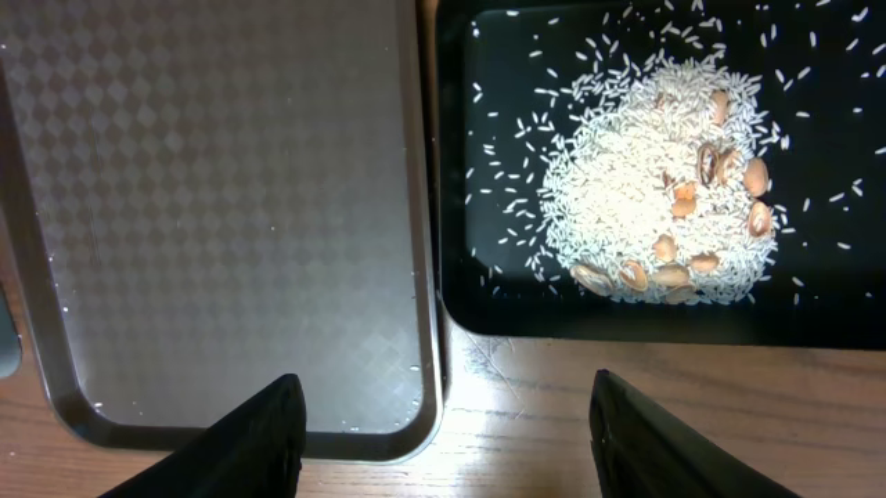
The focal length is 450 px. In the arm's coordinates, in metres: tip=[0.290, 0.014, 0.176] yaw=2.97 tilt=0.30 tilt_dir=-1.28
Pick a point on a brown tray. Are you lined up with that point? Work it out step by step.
Brown tray: at (216, 234)
Spot straight below the gripper: (481, 254)
Offset right in the image ≈ -0.177 m
Offset up in the image ≈ 0.009 m
Image right, in the arm's axes = (cos(yaw), sin(yaw)) = (cos(2.97), sin(2.97)) = (-0.985, 0.171)
Image up, in the arm's axes = (-sin(yaw), cos(yaw)) = (-0.171, -0.985)
Move = offset right · image right + offset up · image up = -0.177 · (-0.985, 0.171) + 0.009 · (-0.171, -0.985) = (0.173, -0.039) m
Target = tip + move = (0.290, 0.014) + (0.173, -0.039) = (0.463, -0.025) m
Length of the move = √(0.173² + (-0.039)²) = 0.177 m
Lined up (within 0.02 m)? 0.177 ≥ 0.02, so no
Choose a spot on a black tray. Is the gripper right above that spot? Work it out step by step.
Black tray: at (828, 158)
Spot straight below the gripper: (481, 254)
Offset right in the image ≈ 0.183 m
Offset up in the image ≈ 0.059 m
Image right, in the arm's axes = (cos(yaw), sin(yaw)) = (cos(2.97), sin(2.97)) = (-0.985, 0.171)
Image up, in the arm's axes = (-sin(yaw), cos(yaw)) = (-0.171, -0.985)
Move = offset right · image right + offset up · image up = 0.183 · (-0.985, 0.171) + 0.059 · (-0.171, -0.985) = (-0.190, -0.027) m
Target = tip + move = (0.290, 0.014) + (-0.190, -0.027) = (0.100, -0.013) m
Length of the move = √((-0.190)² + (-0.027)²) = 0.192 m
Lined up (within 0.02 m)? 0.192 ≥ 0.02, so no
